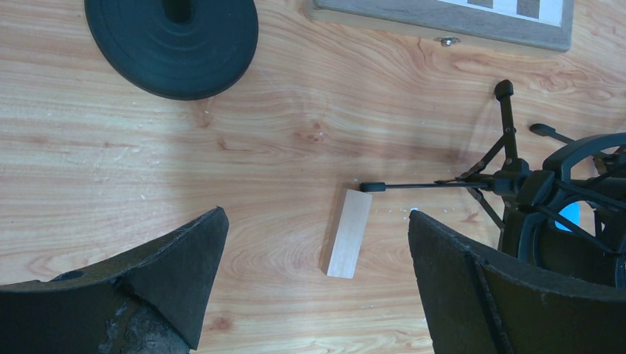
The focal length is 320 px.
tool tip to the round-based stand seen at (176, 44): 15.7 cm
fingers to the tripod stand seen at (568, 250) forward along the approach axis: 0.5 cm
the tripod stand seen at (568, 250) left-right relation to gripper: right
